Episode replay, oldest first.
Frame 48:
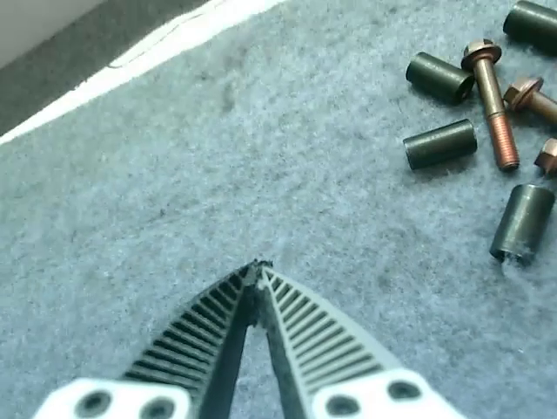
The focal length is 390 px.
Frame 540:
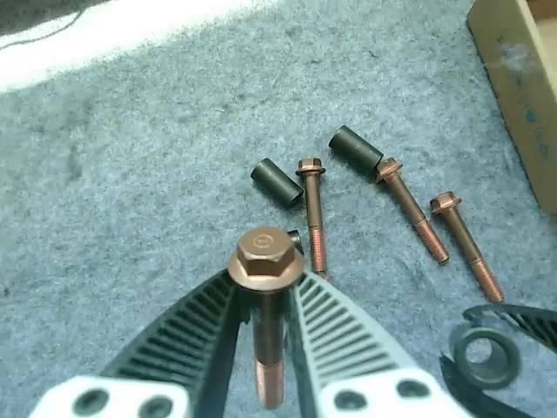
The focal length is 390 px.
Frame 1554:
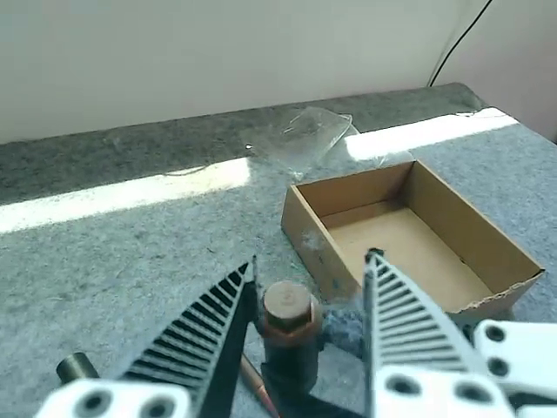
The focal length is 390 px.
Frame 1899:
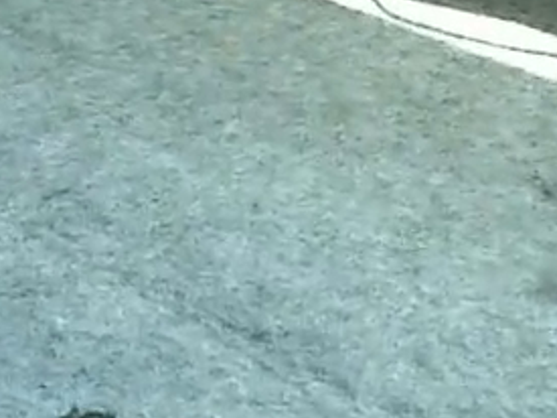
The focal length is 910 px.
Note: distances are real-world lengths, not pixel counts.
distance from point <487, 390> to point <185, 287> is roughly 9.2 cm
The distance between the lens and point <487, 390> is 26.5 cm.
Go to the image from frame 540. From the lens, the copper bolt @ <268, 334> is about 11.8 cm away.
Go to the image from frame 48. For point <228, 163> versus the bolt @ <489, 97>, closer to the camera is the bolt @ <489, 97>.
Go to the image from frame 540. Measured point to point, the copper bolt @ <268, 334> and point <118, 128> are 22.8 cm apart.
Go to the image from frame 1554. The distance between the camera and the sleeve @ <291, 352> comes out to 12.0 cm.
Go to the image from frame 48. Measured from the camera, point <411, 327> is 19.2 cm away.
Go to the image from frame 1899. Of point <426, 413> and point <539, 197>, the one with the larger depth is point <539, 197>.
